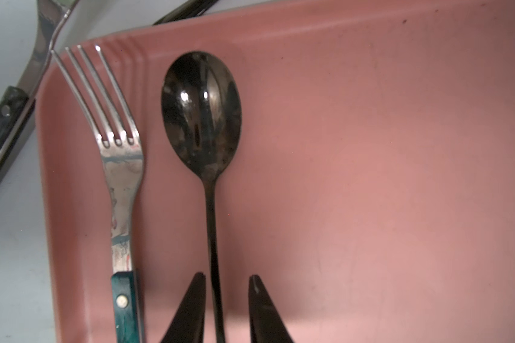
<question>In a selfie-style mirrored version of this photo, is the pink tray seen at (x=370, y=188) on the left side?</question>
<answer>yes</answer>
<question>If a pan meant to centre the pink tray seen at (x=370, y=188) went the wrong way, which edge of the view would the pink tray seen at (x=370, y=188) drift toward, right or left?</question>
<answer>right</answer>
